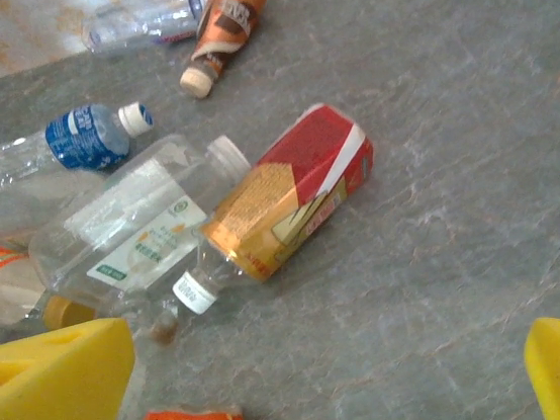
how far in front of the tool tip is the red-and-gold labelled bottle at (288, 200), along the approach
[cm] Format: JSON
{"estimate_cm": 18.2}
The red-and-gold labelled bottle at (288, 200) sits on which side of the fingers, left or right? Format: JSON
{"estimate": "left"}
